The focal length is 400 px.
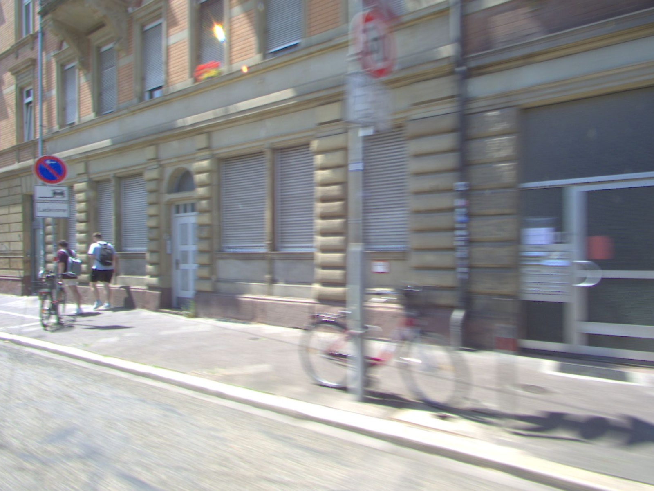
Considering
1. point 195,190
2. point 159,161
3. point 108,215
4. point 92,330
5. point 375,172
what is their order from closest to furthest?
1. point 375,172
2. point 92,330
3. point 195,190
4. point 159,161
5. point 108,215

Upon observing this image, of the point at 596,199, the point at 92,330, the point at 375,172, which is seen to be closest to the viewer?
the point at 596,199

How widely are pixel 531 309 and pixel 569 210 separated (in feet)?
4.56

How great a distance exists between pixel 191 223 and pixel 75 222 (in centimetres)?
534

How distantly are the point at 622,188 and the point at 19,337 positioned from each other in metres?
9.81

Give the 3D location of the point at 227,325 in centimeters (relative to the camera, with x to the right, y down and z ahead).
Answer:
(-193, 151, 786)

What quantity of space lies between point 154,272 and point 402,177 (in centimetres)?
656

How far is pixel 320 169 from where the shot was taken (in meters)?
7.29

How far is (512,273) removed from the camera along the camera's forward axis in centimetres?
547

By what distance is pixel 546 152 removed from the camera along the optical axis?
5.47 meters

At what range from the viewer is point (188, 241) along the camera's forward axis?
980 cm

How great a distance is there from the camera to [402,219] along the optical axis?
6.67 m

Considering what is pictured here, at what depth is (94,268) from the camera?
33.4 feet

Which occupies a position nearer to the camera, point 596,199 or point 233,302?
point 596,199

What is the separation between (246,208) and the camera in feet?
28.4

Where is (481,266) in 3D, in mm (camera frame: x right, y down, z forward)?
(2220, 286, 5713)

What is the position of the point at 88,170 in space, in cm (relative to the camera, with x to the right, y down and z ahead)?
(-681, -205, 1171)

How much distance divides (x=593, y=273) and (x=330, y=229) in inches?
155

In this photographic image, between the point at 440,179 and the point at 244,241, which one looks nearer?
the point at 440,179

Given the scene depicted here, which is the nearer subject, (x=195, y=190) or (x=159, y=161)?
(x=195, y=190)

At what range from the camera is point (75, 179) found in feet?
39.8

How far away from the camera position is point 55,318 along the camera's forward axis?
30.0 ft

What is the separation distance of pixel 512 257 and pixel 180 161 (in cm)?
750
